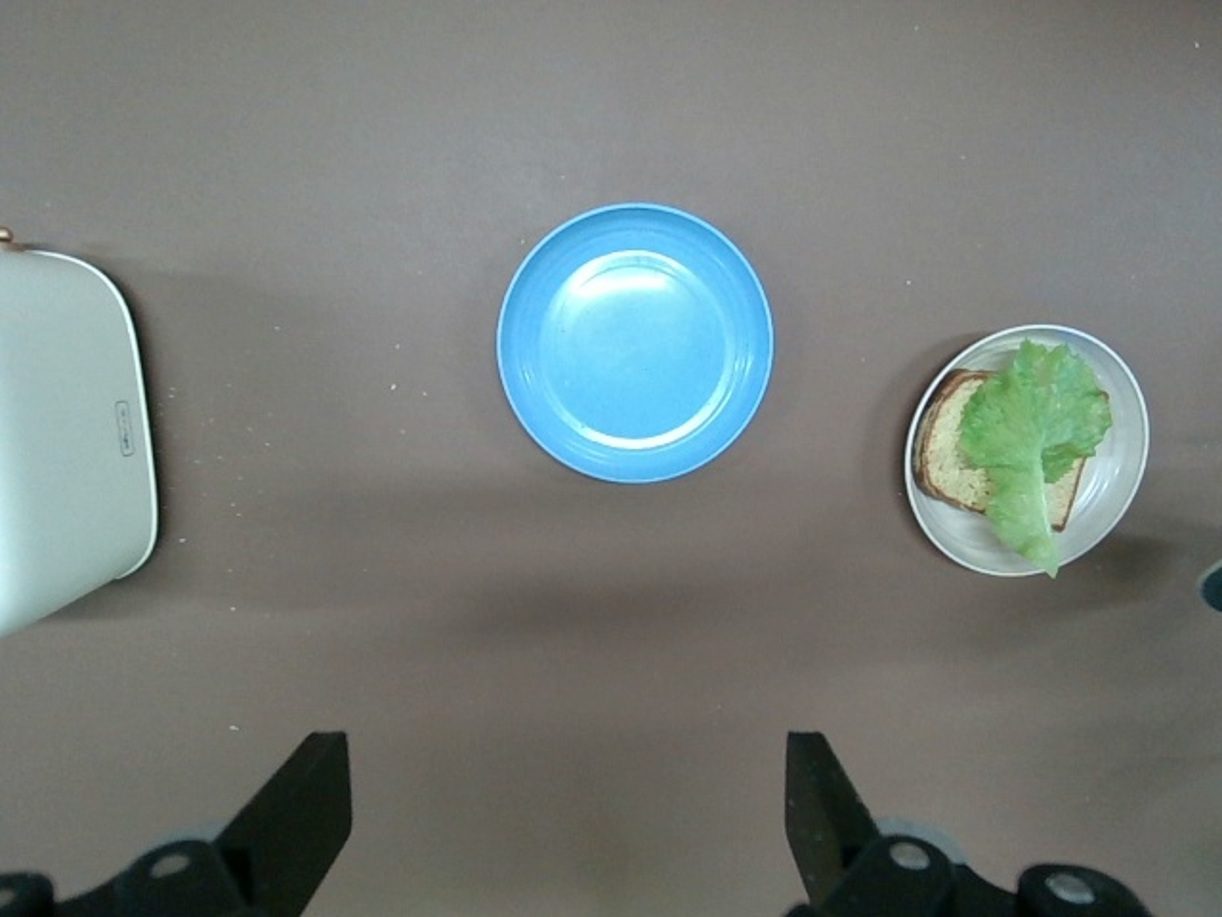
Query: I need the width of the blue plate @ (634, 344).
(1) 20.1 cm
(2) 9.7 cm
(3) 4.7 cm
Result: 1
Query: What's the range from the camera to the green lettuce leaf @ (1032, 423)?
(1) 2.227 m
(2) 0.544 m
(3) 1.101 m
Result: 2
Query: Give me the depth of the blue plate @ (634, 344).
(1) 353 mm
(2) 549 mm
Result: 2
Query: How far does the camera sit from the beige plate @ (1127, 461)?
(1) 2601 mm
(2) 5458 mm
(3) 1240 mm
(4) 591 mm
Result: 4
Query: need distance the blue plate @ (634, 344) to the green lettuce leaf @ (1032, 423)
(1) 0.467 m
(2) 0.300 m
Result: 2
